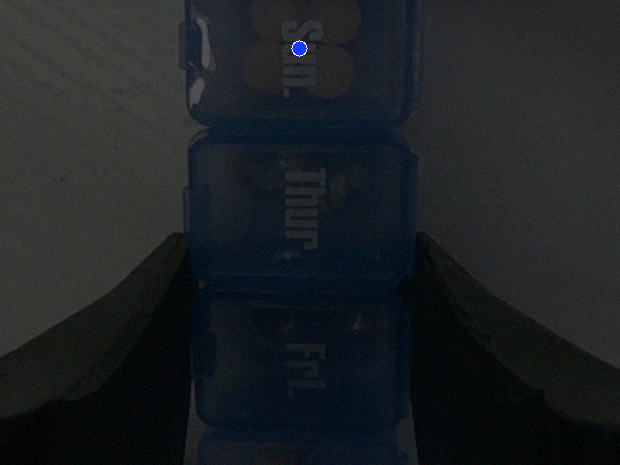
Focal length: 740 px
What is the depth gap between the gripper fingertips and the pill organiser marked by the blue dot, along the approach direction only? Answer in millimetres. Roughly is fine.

10

